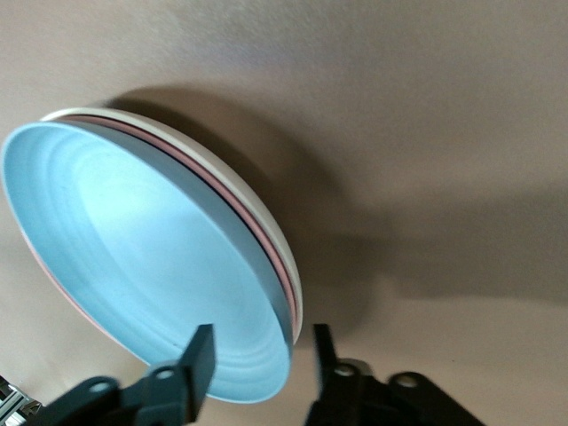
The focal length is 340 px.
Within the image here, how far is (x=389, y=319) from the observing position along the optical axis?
0.20 m

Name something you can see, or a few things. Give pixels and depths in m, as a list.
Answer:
- blue plate (132, 249): 0.234 m

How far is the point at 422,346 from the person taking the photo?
0.651ft

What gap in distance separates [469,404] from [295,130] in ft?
0.64

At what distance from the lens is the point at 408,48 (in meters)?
0.12

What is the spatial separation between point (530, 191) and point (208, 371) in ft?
0.48

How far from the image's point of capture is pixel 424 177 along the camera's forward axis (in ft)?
0.46

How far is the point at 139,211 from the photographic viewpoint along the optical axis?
0.662ft

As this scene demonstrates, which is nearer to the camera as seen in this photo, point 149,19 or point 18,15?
point 149,19

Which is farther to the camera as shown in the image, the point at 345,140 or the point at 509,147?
the point at 345,140

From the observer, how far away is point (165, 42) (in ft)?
0.49

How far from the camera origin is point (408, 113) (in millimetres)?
129

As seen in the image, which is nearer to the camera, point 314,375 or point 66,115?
point 66,115

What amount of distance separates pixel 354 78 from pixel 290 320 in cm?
10.5

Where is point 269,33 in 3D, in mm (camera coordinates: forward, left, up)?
(132, 7, 70)

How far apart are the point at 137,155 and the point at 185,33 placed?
0.189ft

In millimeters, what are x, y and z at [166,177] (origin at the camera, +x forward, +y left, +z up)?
(130, 45, 14)

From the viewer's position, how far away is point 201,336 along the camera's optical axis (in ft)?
0.47
